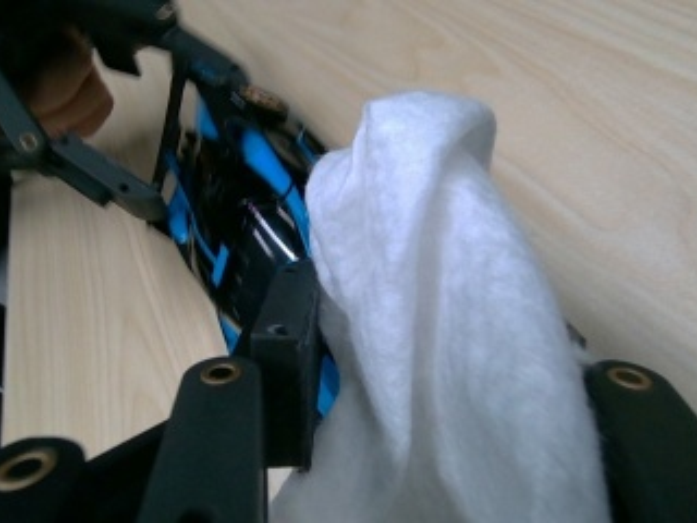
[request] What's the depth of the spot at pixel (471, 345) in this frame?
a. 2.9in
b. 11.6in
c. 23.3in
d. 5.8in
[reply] a.
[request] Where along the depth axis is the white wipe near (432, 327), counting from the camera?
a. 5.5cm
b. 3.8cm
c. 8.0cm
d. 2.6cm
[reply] c.
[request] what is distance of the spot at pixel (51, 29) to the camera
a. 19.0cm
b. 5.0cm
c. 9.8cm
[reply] a.
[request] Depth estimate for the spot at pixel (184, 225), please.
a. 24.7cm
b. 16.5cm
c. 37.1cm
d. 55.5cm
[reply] b.
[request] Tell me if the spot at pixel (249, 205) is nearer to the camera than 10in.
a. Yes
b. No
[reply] a.
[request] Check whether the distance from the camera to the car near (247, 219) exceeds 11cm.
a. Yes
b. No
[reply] a.
